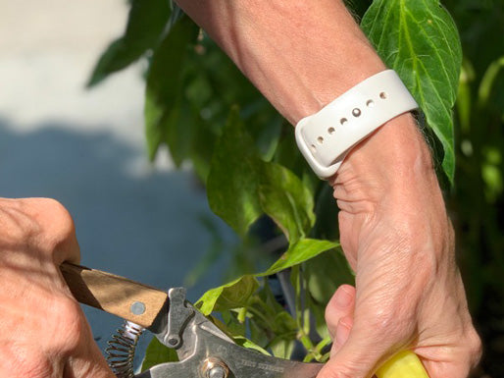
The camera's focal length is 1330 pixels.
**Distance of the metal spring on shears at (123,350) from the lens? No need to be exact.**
Maybe 26 in.

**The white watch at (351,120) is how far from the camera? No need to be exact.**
I'd estimate 25 in.

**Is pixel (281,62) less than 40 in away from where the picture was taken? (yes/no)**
Yes

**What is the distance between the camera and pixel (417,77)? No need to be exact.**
I'd estimate 26 in.

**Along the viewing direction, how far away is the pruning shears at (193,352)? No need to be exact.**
Roughly 26 in from the viewpoint.

